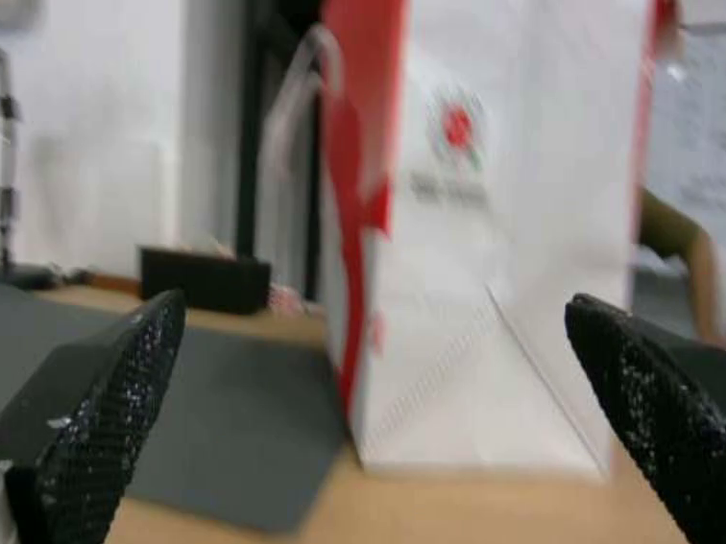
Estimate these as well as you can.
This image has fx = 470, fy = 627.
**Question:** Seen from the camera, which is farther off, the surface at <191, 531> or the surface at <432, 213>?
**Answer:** The surface at <432, 213> is further.

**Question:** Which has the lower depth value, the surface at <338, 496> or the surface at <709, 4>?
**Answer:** The surface at <338, 496> is closest.

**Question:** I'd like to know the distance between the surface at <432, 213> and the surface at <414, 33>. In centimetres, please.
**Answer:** Roughly 9.0 centimeters in a straight line.

